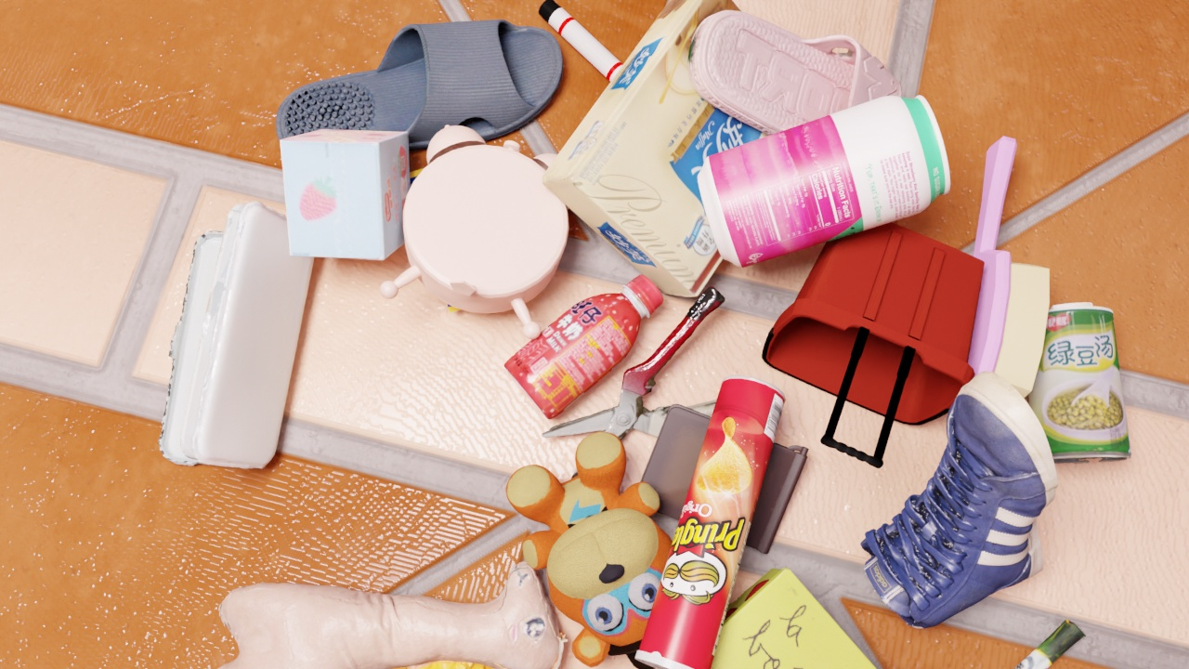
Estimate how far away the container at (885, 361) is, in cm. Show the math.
Endpoints: (950, 246), (823, 444)
True size: about 18.2 cm
Size in pixels = sqrt((950 - 823)^2 + (444 - 246)^2) = 235 px
Focal length: about 850 px
Depth = focal length * true size / size in pixels = 850 * 18.2 / 235 = 65.8 cm
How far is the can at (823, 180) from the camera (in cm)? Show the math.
Endpoints: (707, 219), (943, 140)
True size: about 18.4 cm
Size in pixels = sqrt((943 - 707)^2 + (219 - 140)^2) = 249 px
Depth = focal length * true size / size in pixels = 850 * 18.4 / 249 = 62.8 cm
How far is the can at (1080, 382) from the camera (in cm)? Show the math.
Endpoints: (1063, 303), (1084, 461)
True size: about 12.7 cm
Size in pixels = sqrt((1084 - 1063)^2 + (461 - 303)^2) = 159 px
Depth = focal length * true size / size in pixels = 850 * 12.7 / 159 = 67.9 cm
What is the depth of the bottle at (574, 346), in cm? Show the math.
Endpoints: (526, 392), (654, 285)
True size: about 13.7 cm
Size in pixels = sqrt((654 - 526)^2 + (392 - 285)^2) = 167 px
Depth = focal length * true size / size in pixels = 850 * 13.7 / 167 = 69.7 cm
